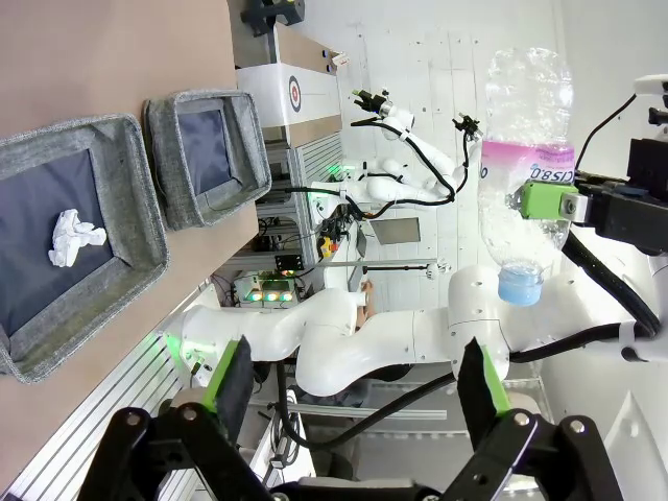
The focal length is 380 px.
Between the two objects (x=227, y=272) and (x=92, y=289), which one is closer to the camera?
(x=92, y=289)

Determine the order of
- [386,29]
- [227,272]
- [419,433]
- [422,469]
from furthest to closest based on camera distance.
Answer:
[419,433]
[422,469]
[386,29]
[227,272]

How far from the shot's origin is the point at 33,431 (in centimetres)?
30.1

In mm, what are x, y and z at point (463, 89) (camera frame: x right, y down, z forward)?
(1036, -1386, 2822)

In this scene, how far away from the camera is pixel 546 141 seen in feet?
0.614

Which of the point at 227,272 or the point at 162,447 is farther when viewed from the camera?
the point at 227,272

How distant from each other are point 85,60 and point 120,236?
25.8cm

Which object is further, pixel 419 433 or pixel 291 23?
pixel 419 433

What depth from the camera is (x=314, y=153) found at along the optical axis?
202.9 cm

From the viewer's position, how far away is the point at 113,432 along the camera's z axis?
0.085 metres

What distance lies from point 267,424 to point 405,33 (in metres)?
3.022

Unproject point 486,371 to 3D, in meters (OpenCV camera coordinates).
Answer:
(0.049, 0.038, 0.115)

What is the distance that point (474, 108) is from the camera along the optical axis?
285.5 centimetres

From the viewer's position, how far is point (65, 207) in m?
0.377

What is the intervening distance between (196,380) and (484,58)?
10.106 ft

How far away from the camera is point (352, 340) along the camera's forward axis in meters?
0.740

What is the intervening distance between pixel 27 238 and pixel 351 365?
1.942 ft

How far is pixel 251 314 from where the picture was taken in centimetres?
84.3

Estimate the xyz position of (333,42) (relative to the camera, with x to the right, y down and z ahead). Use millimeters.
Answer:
(-49, -1874, 2958)

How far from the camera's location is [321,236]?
78.51 inches

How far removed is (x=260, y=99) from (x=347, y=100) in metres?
1.661

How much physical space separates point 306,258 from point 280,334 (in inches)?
45.79

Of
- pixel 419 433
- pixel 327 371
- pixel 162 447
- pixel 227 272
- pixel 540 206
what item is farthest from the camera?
pixel 419 433
